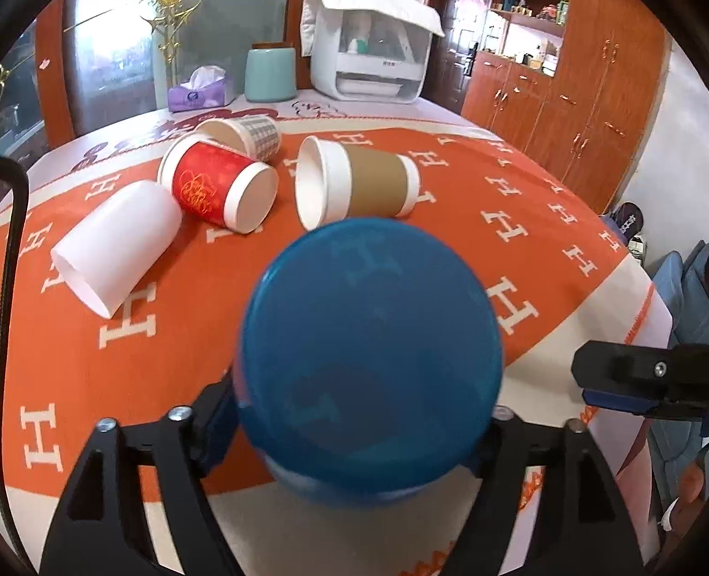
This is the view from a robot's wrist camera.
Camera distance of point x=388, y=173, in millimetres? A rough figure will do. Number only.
198
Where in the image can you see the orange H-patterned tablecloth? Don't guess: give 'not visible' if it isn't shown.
x=511, y=183
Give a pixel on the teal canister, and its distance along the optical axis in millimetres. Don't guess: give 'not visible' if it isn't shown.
x=270, y=73, 435 millimeters
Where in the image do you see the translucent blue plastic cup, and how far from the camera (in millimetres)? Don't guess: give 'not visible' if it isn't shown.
x=369, y=358, 59 millimeters
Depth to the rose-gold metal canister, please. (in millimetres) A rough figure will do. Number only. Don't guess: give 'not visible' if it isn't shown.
not visible
